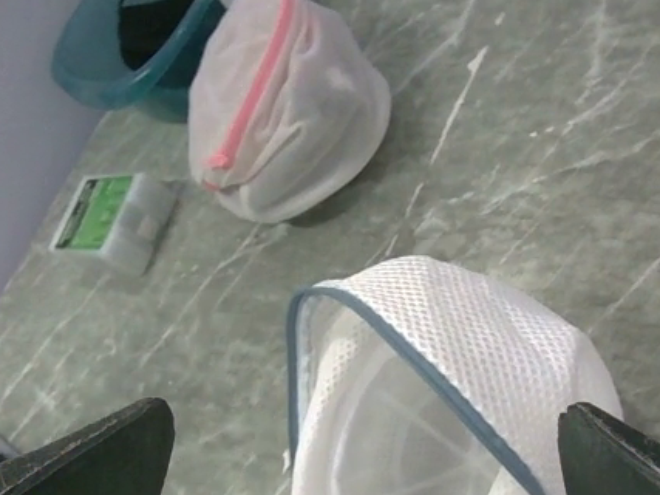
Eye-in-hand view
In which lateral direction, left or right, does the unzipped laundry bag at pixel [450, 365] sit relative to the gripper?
right

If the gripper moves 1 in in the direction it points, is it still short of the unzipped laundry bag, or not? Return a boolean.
true

